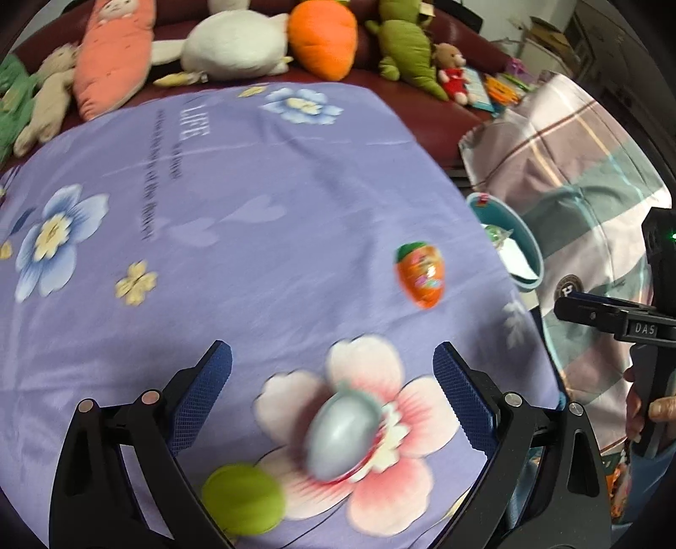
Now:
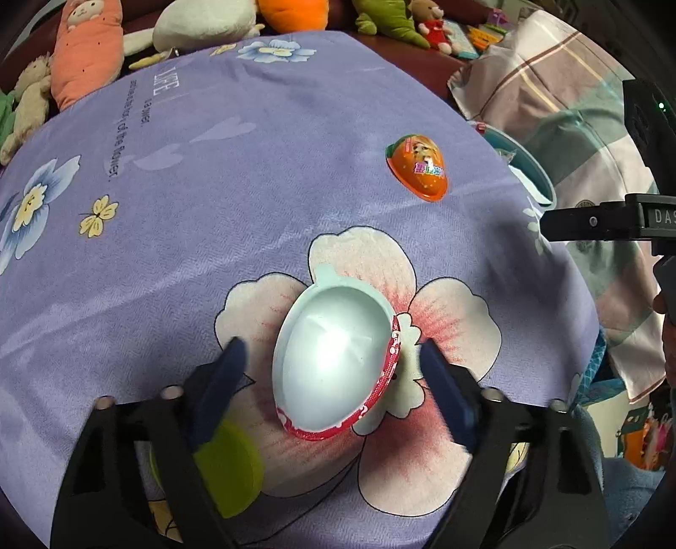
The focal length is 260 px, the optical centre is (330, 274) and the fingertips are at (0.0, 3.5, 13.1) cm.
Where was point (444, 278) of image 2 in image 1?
[425, 375]
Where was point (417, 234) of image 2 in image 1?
[411, 339]
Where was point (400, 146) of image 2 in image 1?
[408, 256]
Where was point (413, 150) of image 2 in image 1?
[418, 264]
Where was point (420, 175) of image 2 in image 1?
[420, 288]
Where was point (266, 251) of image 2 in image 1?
[295, 349]
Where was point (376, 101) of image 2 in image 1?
[393, 188]
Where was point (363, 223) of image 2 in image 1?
[372, 330]
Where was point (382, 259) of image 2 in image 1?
[381, 361]
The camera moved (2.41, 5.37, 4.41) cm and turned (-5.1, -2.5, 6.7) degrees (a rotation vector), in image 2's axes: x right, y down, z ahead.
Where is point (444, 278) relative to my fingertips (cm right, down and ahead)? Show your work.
In image 1: (425, 375)
Lens distortion: too large to triangulate
Estimated depth ≈ 15.1 cm
Right of the camera ≈ 7.1 cm
Down from the camera ≈ 0.2 cm
Offset = (right, down, depth) − fingertips = (7.1, 0.2, 15.1) − (0.0, 3.5, 13.1) = (7.1, -3.3, 2.0) cm
Would the fingertips close on that exact spot? no
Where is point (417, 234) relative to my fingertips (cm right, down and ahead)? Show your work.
In image 1: (411, 339)
Lens distortion: too large to triangulate
Estimated depth ≈ 16.2 cm
Right of the camera ≈ 5.7 cm
Down from the camera ≈ -2.6 cm
Offset = (right, down, depth) − fingertips = (5.7, -2.6, 16.2) − (0.0, 3.5, 13.1) = (5.7, -6.1, 3.1) cm
Would the fingertips close on that exact spot? no
